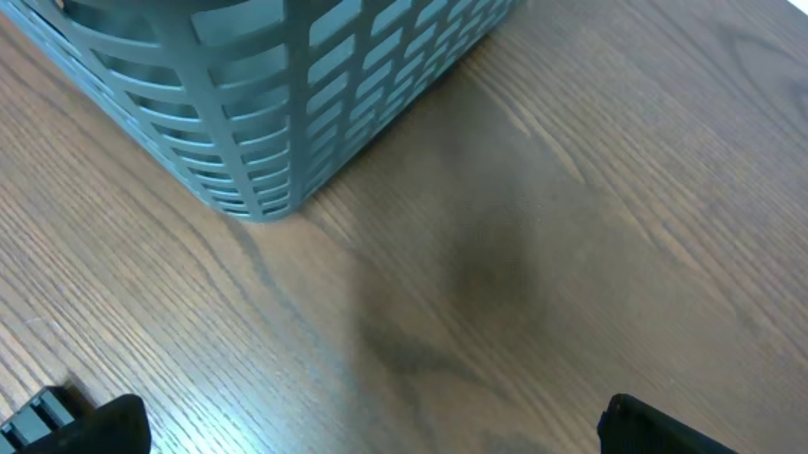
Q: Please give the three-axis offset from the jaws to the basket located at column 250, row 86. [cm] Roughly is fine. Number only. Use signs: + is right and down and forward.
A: -4, -6, 10
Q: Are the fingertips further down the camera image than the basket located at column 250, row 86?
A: yes
